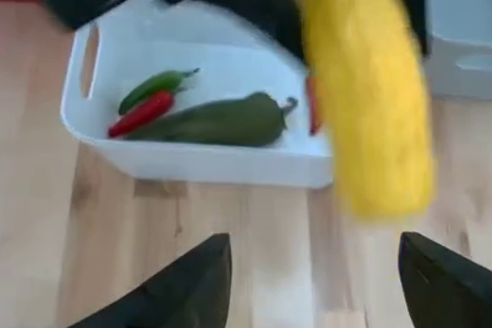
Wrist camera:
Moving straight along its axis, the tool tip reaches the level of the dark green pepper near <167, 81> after 22.8 centimeters.
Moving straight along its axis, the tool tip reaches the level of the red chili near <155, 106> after 21.0 centimeters.
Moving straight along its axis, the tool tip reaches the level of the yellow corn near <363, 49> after 4.3 centimeters.
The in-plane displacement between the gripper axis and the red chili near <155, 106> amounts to 10.4 centimeters to the left and 0.4 centimeters up.
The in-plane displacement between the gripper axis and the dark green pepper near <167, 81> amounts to 9.9 centimeters to the left and 2.1 centimeters up.
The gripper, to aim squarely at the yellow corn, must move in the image up.
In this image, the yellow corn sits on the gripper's right.
